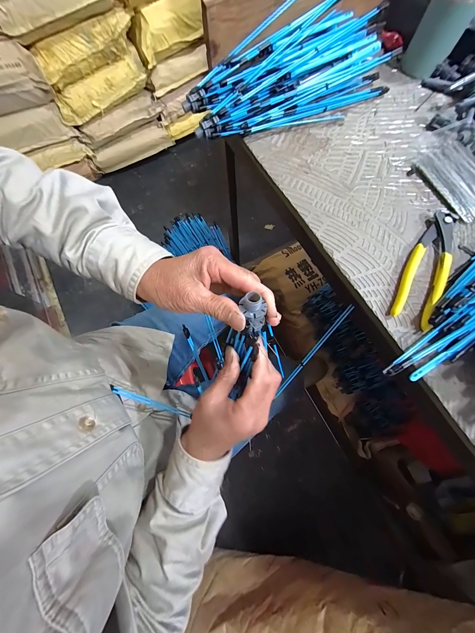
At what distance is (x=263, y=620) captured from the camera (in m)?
0.493

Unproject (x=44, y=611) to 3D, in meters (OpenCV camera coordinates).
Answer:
(-0.102, 0.156, 0.128)

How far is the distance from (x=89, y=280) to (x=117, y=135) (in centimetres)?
71.3

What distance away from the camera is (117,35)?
916mm

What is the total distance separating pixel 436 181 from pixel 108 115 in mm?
1339

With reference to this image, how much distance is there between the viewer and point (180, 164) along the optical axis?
1.305 metres

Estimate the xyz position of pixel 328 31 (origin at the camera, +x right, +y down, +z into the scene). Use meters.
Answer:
(0.137, -0.429, 0.364)

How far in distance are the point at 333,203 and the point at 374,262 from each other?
0.334 ft

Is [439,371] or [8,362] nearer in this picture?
[8,362]

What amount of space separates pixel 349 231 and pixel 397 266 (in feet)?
0.247

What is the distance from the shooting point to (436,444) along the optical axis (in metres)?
0.654

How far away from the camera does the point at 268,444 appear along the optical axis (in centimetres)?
91.6

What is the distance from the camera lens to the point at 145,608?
0.745ft

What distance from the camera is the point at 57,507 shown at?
0.155 metres

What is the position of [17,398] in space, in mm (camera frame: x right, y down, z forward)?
(-152, 57, 166)

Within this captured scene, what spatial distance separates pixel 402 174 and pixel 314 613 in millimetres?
771

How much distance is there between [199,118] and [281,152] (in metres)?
1.264

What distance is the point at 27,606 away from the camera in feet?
0.403

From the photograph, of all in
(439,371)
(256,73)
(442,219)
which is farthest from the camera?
(256,73)

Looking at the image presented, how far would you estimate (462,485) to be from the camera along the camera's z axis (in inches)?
25.96

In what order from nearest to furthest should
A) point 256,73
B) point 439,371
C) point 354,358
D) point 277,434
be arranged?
point 439,371, point 256,73, point 354,358, point 277,434

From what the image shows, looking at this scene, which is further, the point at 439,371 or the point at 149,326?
the point at 149,326
